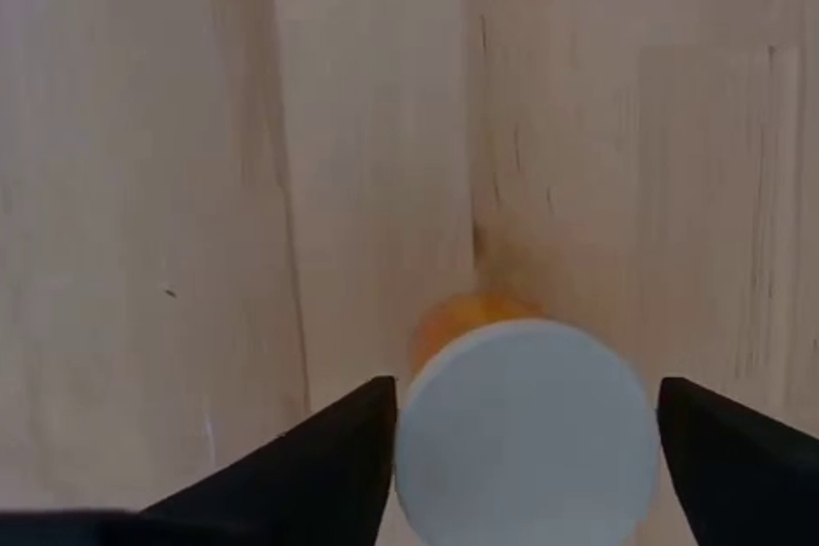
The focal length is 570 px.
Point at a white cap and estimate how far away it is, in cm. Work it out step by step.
Pixel: (522, 447)
Edges: (397, 452), (659, 452)
Size in pixels = 659 - 397 = 262 px
Physical size ≈ 4.4 cm
Distance from the camera = focal length * physical size / size in pixels = 570 * 4.4 / 262 = 9.6 cm
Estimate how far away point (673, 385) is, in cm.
10.2
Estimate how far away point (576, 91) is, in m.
0.151
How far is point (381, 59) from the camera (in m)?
0.143
